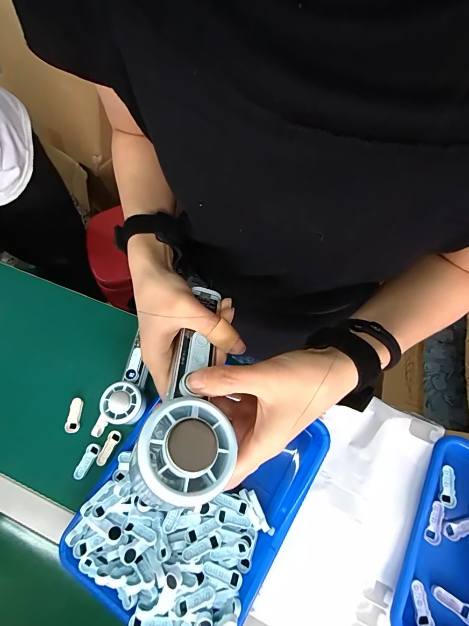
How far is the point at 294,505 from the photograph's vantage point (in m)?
0.412

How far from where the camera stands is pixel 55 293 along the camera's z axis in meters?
0.744

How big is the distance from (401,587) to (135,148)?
586 mm

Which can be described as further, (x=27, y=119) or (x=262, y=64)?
(x=27, y=119)

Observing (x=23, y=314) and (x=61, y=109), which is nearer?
(x=23, y=314)

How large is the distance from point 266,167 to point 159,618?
506 millimetres

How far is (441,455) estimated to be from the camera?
422 millimetres

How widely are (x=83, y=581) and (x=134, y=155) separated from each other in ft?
1.663

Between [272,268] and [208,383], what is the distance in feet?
0.377

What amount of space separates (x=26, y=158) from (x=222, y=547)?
2.822ft

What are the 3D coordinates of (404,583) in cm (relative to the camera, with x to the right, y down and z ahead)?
(21.0, 33.4, 38.2)

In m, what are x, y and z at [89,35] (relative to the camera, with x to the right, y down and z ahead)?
(-0.084, -0.161, 0.180)

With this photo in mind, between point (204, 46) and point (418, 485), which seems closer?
point (204, 46)

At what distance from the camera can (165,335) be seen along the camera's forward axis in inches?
9.04

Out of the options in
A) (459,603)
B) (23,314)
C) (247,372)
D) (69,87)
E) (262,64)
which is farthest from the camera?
(69,87)

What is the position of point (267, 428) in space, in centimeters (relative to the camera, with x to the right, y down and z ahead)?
(2.1, 7.4, 19.9)

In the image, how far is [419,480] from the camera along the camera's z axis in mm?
426

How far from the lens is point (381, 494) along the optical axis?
423 millimetres

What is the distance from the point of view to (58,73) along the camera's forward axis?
893 mm

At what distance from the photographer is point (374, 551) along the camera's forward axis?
0.402 m

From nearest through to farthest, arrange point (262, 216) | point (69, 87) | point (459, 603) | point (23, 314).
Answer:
point (262, 216)
point (459, 603)
point (23, 314)
point (69, 87)

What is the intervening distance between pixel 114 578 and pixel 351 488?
32.4 centimetres

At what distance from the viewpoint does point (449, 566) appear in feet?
1.322
